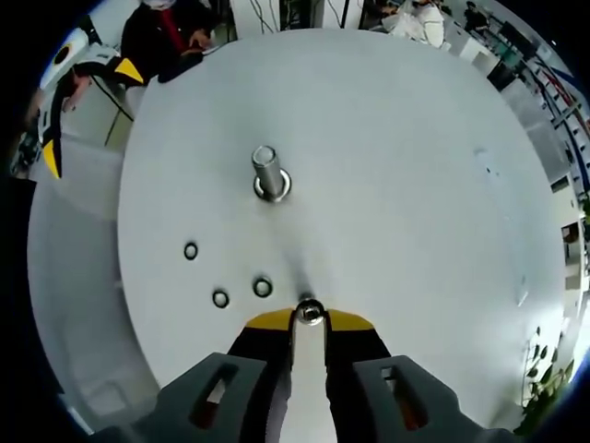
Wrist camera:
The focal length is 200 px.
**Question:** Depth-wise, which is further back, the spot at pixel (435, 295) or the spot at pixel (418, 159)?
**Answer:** the spot at pixel (418, 159)

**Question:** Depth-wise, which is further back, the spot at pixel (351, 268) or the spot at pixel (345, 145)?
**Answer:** the spot at pixel (345, 145)

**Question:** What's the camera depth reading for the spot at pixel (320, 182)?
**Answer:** 195 mm

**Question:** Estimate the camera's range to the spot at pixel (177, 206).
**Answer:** 189 mm

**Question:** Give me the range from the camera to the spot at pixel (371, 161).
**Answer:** 202 mm

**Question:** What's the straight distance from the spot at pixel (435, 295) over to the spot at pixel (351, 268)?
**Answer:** 107 mm

